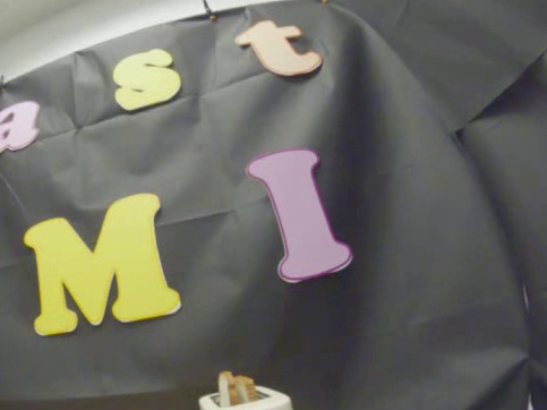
The distance from the camera to the spot at pixel (15,42) is 191.2 centimeters.
When the spot at pixel (204,159) and the spot at pixel (342,28) are compared by distance to the camera, the closer is the spot at pixel (204,159).
The distance from the camera to the spot at pixel (182,47) comes out to 105.8 centimeters.
Looking through the camera, the spot at pixel (113,250) is about 74.3 centimeters away.
